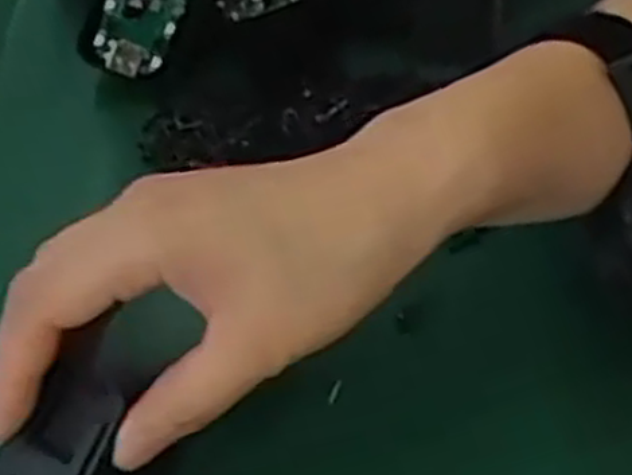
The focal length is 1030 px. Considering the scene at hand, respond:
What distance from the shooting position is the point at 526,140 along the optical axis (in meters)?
0.30

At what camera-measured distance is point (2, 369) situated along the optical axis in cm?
29.0

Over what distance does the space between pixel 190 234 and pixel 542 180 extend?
10.9 centimetres

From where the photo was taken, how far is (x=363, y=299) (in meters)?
0.29

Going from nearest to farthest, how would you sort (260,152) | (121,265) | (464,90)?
(121,265) < (464,90) < (260,152)

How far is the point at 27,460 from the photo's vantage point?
30.2 cm

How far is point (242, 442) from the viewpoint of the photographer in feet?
1.11

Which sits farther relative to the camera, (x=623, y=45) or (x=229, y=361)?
(x=623, y=45)

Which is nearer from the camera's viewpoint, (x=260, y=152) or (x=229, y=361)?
(x=229, y=361)

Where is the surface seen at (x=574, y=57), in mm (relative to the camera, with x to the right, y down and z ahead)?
(82, -57, 324)

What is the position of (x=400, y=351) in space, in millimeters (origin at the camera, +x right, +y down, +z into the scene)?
(29, 39, 351)

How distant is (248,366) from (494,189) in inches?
3.45

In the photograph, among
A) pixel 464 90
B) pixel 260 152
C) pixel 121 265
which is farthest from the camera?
pixel 260 152

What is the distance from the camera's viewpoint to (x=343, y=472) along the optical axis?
0.34 m

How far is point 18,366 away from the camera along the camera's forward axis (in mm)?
289

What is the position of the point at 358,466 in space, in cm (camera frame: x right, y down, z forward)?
(1.4, 7.6, 34.1)

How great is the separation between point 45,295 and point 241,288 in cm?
5.4

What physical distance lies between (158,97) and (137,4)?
0.130 feet

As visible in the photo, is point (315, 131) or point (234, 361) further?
point (315, 131)

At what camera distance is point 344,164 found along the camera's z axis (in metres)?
0.30

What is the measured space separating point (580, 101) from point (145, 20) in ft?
0.67

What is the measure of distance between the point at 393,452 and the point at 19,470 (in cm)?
12.0

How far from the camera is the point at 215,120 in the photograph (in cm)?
43.4
